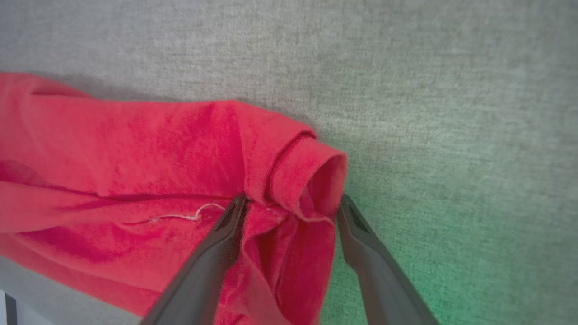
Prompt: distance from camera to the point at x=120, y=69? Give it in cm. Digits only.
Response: 10.5

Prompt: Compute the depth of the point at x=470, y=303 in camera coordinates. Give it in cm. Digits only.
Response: 8.0

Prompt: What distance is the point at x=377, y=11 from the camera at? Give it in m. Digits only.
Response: 0.078

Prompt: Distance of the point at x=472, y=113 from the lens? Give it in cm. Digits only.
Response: 7.4

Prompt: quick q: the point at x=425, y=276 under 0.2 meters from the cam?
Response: Yes

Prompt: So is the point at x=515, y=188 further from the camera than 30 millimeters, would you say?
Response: Yes

